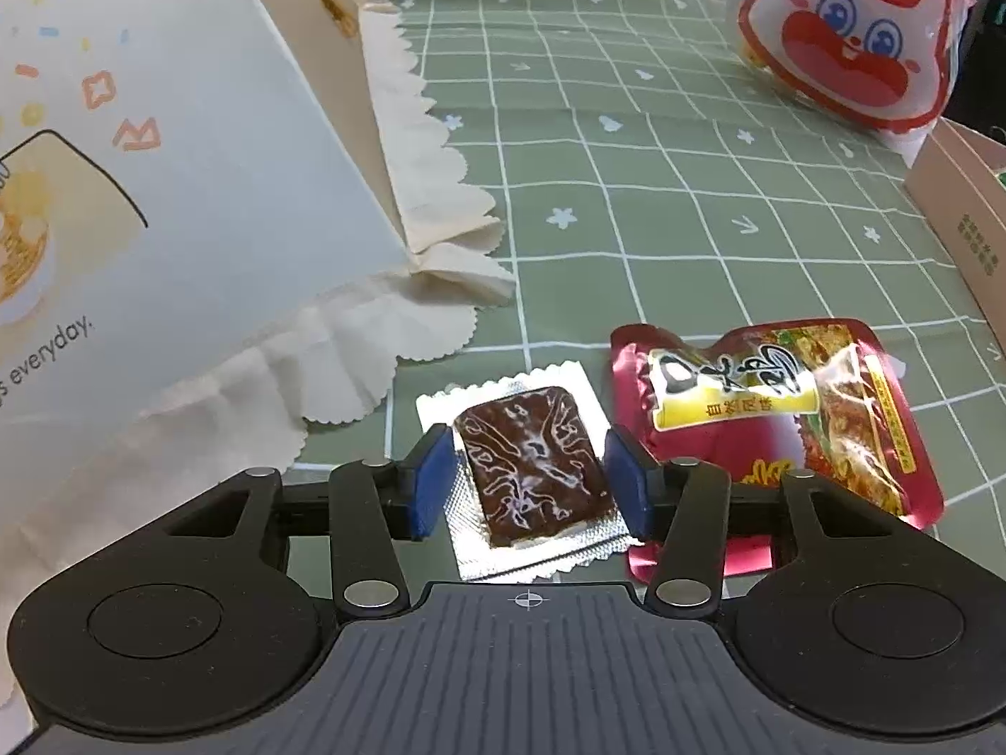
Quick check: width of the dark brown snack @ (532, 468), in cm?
3.9 cm
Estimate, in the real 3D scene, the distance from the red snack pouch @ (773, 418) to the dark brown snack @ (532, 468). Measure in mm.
83 mm
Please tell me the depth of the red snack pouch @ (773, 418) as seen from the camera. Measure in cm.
16.5 cm
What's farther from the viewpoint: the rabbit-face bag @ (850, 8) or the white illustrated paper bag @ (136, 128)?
The rabbit-face bag
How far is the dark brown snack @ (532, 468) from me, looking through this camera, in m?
0.162 m
